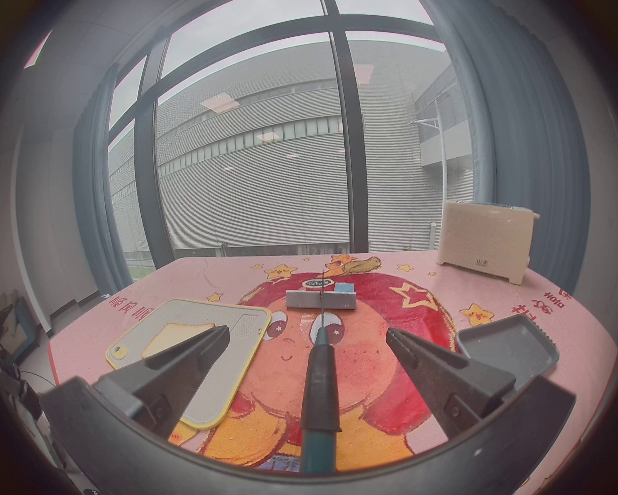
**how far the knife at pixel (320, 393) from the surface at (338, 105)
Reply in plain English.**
About 102.3 cm apart.

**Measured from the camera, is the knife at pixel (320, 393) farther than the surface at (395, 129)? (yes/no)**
no

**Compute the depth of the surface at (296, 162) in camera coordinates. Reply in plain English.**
Somewhere near 81.6 cm.

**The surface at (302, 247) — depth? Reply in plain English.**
The camera is 95.7 cm from the surface at (302, 247).

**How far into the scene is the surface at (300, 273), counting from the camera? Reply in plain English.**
Its depth is about 40.0 cm.

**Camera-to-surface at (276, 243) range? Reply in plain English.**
Depth: 97.6 cm.

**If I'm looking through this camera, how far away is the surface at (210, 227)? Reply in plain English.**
About 103.2 cm from the camera.

